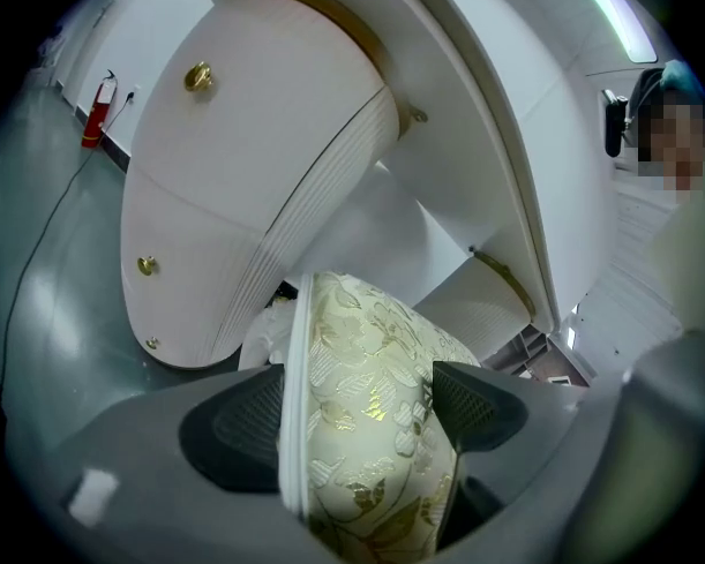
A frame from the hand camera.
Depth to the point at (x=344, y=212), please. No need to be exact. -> 0.65 m
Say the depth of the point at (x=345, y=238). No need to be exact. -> 0.70 m
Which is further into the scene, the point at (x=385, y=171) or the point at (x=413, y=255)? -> the point at (x=413, y=255)
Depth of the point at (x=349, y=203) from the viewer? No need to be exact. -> 0.64 m
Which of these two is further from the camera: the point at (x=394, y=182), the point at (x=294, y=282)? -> the point at (x=294, y=282)
